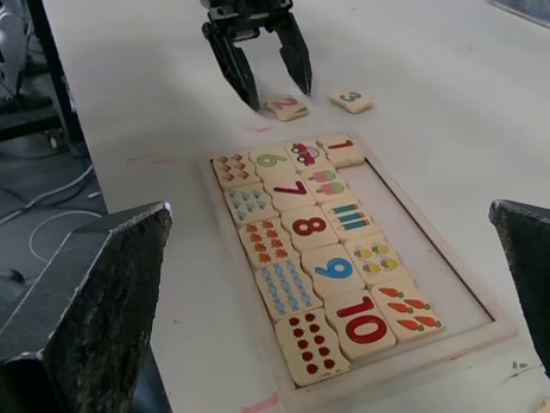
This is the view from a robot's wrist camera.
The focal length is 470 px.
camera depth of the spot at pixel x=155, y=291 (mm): 93
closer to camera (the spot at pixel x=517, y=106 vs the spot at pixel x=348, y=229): spot at pixel x=348, y=229
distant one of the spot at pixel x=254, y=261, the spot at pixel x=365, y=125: spot at pixel x=365, y=125
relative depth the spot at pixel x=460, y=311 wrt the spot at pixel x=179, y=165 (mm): -97
